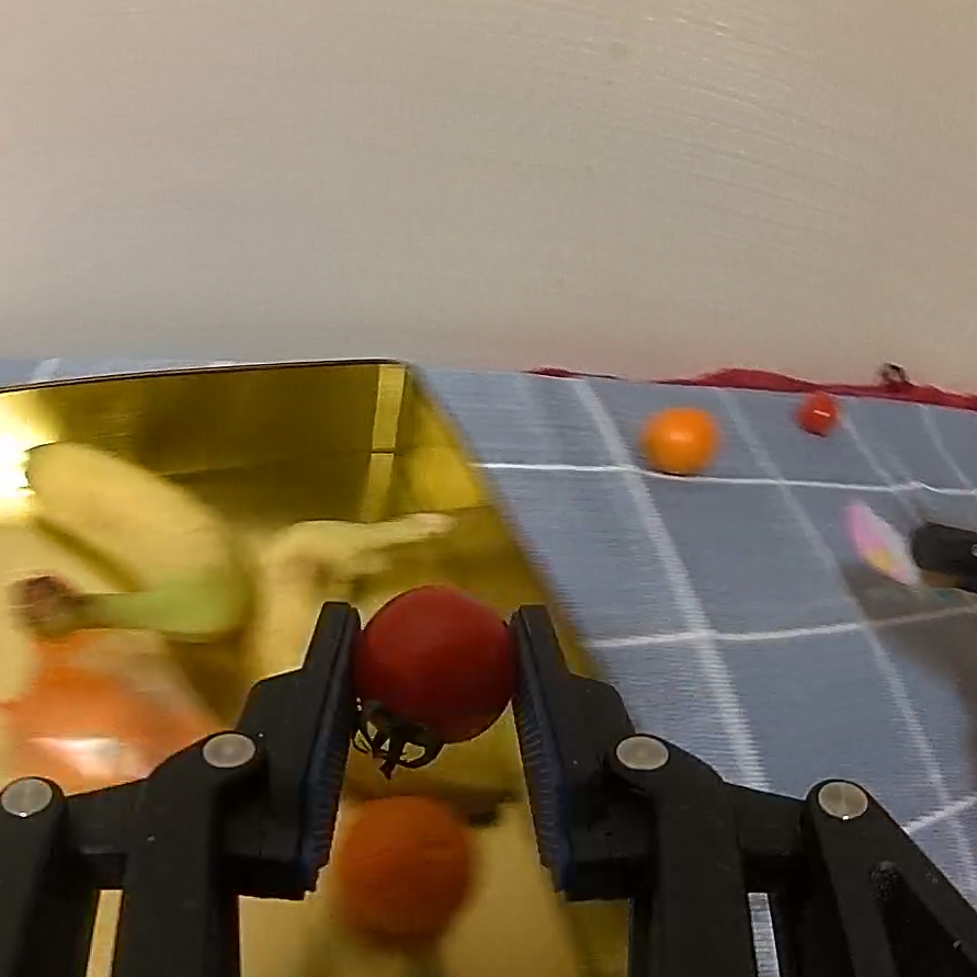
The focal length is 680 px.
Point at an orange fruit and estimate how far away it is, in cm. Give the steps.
Location: (682, 439)
Edges: (680, 407), (680, 475)
Span in pixels = 475 - 407 = 68 px
True span ≈ 3.6 cm
Distance = focal length × true span / span in pixels = 680 × 3.6 / 68 = 36.0 cm
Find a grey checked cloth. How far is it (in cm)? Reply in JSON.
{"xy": [730, 602], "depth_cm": 27.9}
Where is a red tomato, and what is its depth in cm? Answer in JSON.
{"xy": [432, 657], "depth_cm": 10.5}
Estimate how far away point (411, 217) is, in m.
0.374
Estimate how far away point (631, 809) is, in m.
0.072
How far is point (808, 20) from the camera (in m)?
0.303
